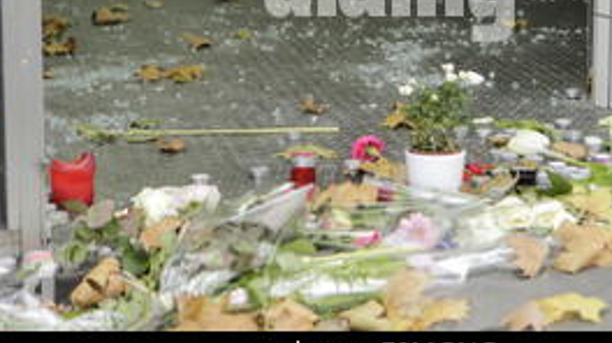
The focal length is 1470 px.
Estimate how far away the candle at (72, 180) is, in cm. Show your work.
Endpoints: (85, 152), (85, 207)
Actual size: about 12.0 cm
Size in pixels = 207 - 152 = 55 px
Depth = focal length * actual size / size in pixels = 1470 * 12.0 / 55 = 320.7 cm
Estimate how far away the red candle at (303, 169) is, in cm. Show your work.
Endpoints: (303, 152), (303, 186)
Actual size: about 7.8 cm
Size in pixels = 186 - 152 = 34 px
Depth = focal length * actual size / size in pixels = 1470 * 7.8 / 34 = 337.2 cm
